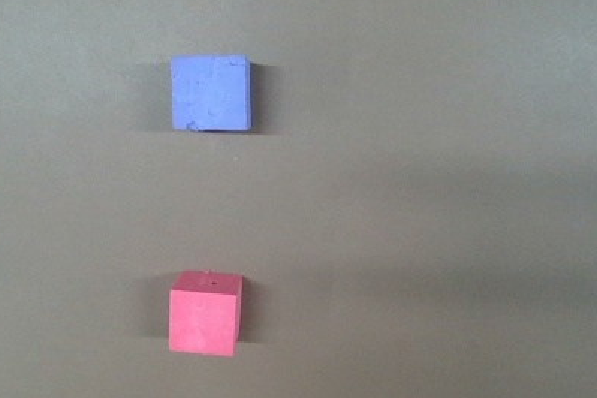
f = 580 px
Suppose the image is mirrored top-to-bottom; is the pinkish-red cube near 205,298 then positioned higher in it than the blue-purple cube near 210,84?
Yes.
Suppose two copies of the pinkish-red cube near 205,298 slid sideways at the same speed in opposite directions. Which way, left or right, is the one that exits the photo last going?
Right.
